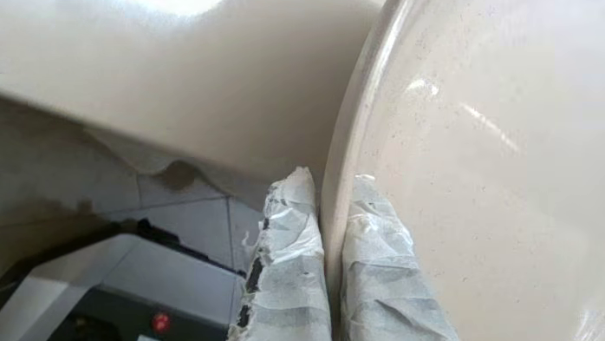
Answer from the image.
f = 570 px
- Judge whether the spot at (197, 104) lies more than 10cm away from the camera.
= Yes.
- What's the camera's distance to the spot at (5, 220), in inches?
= 39.1
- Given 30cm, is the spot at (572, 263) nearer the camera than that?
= Yes.
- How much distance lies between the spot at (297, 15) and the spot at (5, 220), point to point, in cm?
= 94.7
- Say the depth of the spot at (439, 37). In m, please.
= 0.156
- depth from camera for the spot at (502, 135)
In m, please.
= 0.171
